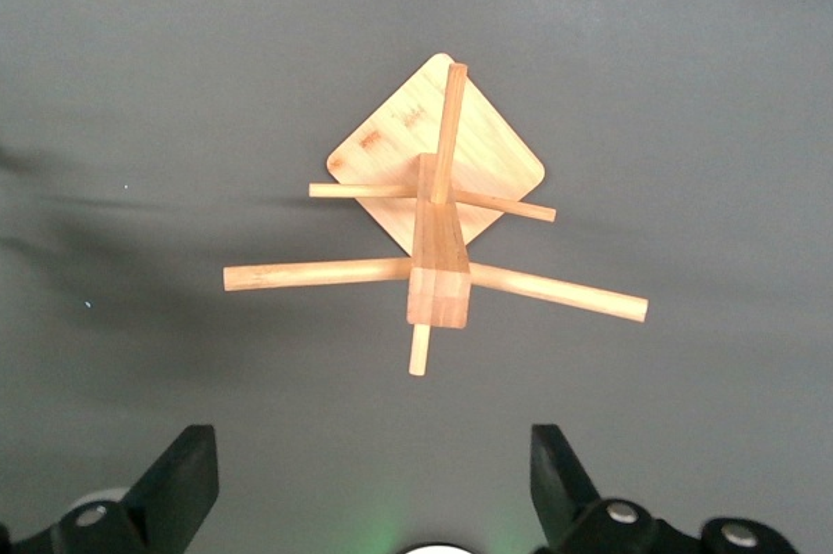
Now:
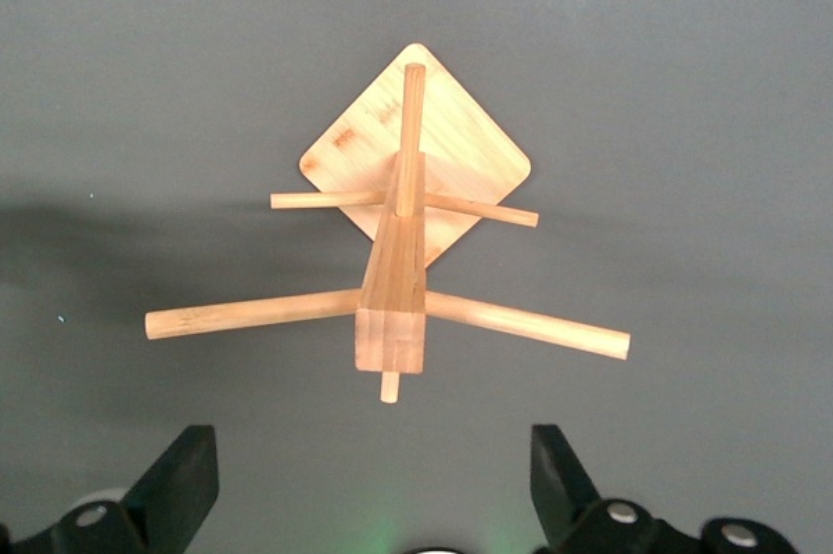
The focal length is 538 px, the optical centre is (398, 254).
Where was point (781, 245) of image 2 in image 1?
[778, 255]
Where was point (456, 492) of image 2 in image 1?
[461, 487]
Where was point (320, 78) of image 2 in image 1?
[350, 82]
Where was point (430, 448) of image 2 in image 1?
[438, 442]
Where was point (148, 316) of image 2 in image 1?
[226, 270]
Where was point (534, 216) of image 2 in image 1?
[551, 212]
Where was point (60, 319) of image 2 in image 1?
[87, 304]
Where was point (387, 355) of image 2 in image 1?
[435, 310]
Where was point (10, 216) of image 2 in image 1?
[47, 203]
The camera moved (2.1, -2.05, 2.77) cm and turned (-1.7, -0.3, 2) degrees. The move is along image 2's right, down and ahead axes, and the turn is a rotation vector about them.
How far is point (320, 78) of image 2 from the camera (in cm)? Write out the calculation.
In image 1: (350, 82)
Lens distortion: small
With the camera's turn undone = (350, 82) rotated by (1.7, 0.3, -2) degrees = (346, 66)
Parallax in x = 346 - 320 = 26 px
Pixels from centre = 346 - 398 = -52 px
Depth = (focal length · move right - pixels from centre · move ahead) / parallax = (538 · 2.1 - (-52) · 2.77) / 26 = (1129.8 - (-144.04)) / 26 = 1273.84 / 26 = 49.0 cm
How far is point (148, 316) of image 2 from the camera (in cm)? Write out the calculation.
In image 1: (226, 270)
Lens distortion: small
With the camera's turn undone = (226, 270) rotated by (1.7, 0.3, -2) degrees = (230, 260)
Parallax in x = 230 - 148 = 82 px
Pixels from centre = 230 - 398 = -168 px
Depth = (focal length · move right - pixels from centre · move ahead) / parallax = (538 · 2.1 - (-168) · 2.77) / 82 = (1129.8 - (-465.36)) / 82 = 1595.16 / 82 = 19.5 cm
